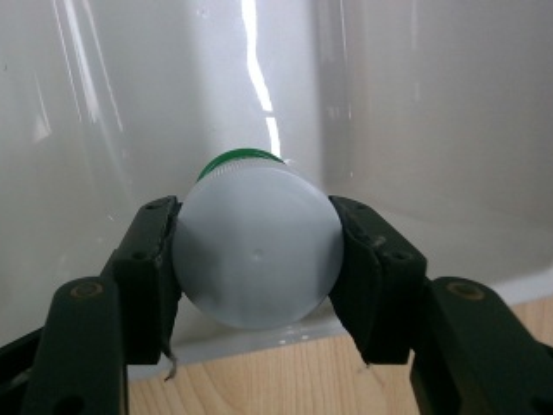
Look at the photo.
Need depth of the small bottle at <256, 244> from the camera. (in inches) approx. 3.4 inches
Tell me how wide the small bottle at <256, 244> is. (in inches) approx. 1.5 inches
